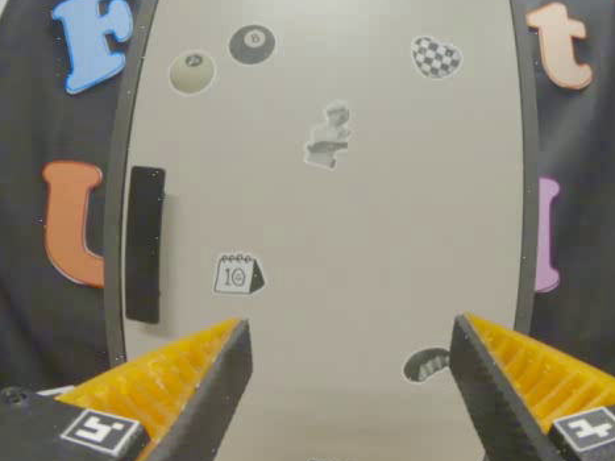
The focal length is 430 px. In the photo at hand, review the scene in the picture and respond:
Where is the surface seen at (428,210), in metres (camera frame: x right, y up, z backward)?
(0.115, 0.020, -0.394)

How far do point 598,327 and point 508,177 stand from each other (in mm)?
866

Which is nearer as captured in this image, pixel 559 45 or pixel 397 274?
pixel 397 274

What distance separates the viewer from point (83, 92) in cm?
90.6

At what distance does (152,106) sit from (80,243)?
63.7cm

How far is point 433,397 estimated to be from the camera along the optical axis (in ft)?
1.30

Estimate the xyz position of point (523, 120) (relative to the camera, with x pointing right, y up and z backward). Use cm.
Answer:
(22.1, 12.2, -38.0)

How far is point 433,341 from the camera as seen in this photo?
1.298 ft

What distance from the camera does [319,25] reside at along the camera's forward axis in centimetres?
39.4

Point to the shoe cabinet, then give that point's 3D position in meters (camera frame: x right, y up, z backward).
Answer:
[327, 204], at (0.019, 0.028, -0.402)

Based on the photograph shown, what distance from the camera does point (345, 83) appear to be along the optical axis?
1.296 feet

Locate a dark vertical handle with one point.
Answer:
(142, 245)

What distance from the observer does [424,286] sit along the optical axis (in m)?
0.40

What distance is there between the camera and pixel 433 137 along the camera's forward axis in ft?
1.28

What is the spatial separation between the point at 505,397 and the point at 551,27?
1.26 m

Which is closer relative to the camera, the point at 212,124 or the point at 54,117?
the point at 212,124

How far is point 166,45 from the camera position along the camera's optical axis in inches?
15.99

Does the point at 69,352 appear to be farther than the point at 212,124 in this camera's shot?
Yes

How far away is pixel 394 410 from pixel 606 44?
122.7 cm
